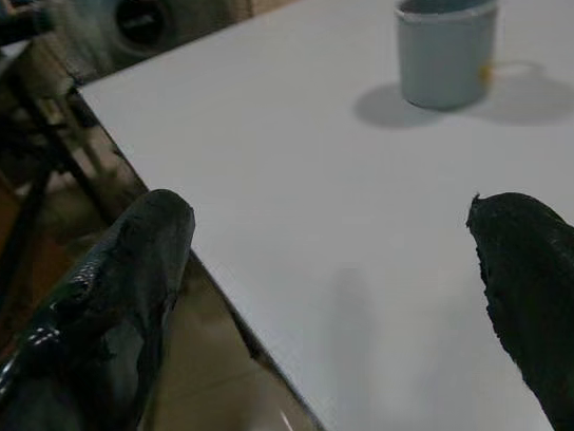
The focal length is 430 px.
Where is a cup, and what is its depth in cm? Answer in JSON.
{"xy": [444, 23], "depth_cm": 31.2}
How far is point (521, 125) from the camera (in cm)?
31.2
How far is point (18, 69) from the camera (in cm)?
89.1
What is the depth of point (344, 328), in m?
0.209
